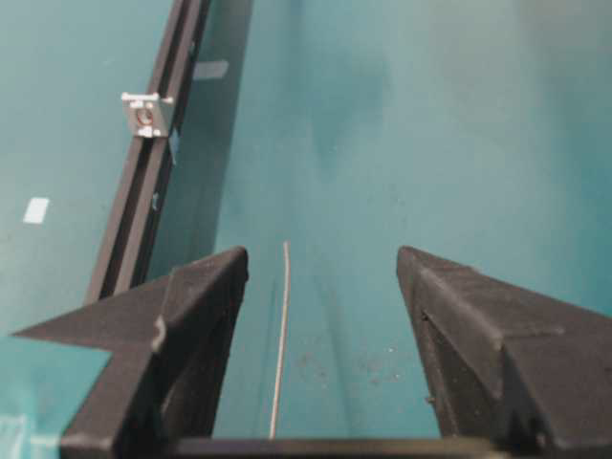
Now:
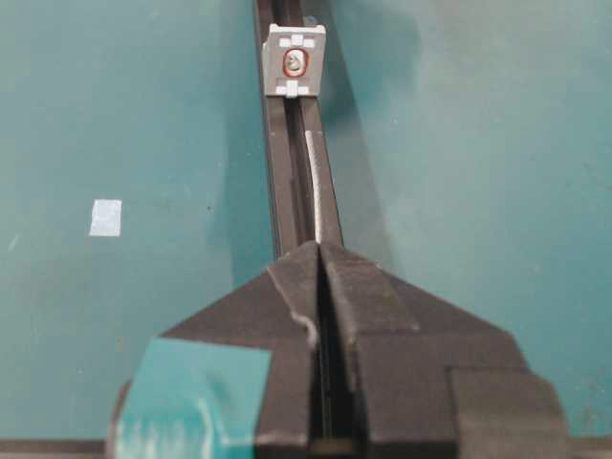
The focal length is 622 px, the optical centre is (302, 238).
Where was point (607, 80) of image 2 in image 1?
[447, 115]
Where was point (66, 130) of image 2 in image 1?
[27, 149]
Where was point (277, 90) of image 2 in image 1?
[139, 132]
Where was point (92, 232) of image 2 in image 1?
[25, 219]
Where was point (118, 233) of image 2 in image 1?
[42, 222]
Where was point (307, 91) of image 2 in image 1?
[159, 133]
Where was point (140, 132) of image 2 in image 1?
[74, 152]
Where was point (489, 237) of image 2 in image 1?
[290, 237]
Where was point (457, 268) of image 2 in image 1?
[257, 258]
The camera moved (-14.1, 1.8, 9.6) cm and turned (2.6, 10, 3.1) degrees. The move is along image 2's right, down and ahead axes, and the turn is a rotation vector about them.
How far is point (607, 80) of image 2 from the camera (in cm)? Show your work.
Match in image 1: (447, 115)
Lens distortion: small
With the camera's turn undone = (447, 115) rotated by (-2.6, -10, -3.1) degrees = (329, 142)
Parallax in x = 329 - 607 = -278 px
Pixels from centre = 329 - 302 = 27 px
Depth = (focal length * move right - pixels from centre * move ahead) / parallax = (622 * (-14.1) - 27 * 9.6) / (-278) = (-8770.2 - 259.2) / (-278) = -9029.4 / (-278) = 32.5 cm
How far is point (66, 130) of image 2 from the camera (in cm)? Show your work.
Match in image 1: (27, 149)
Lens distortion: small
With the camera's turn undone = (27, 149) rotated by (-2.6, -10, -3.1) degrees = (-118, 190)
Parallax in x = -118 - 66 = -184 px
Pixels from centre = -118 - 302 = -420 px
Depth = (focal length * move right - pixels from centre * move ahead) / parallax = (622 * (-14.1) - (-420) * 9.6) / (-184) = (-8770.2 - (-4032)) / (-184) = -4738.2 / (-184) = 25.8 cm
